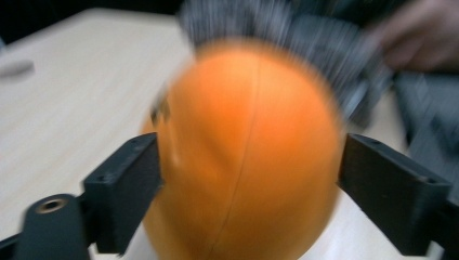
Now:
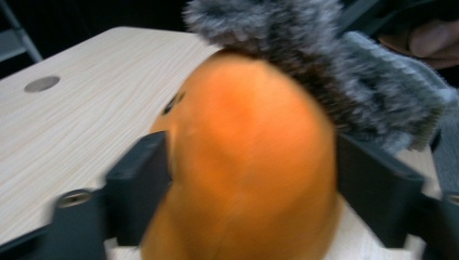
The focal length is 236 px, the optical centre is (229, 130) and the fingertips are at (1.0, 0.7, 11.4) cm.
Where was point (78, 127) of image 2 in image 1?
[59, 115]
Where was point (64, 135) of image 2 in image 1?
[45, 124]
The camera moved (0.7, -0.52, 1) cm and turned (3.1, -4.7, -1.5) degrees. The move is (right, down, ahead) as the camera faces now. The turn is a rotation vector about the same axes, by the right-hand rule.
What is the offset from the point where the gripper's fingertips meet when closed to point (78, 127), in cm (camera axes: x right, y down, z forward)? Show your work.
In image 1: (59, 115)
Lens distortion: small
Without the rotation = (59, 115) rotated by (-3.1, 4.7, 1.5) degrees = (87, 124)
Disparity in x = 87 - 78 = 9 px, too small to triangulate
Depth by eye ~ 28.3 cm
Right of the camera ~ -18.3 cm
Down from the camera ~ -0.4 cm
From the fingertips = (right, down, depth) - fingertips = (-18.3, -0.4, 28.3) - (1.0, 0.7, 11.4) = (-19.3, -1.1, 16.9) cm
Would the fingertips close on that exact spot? no
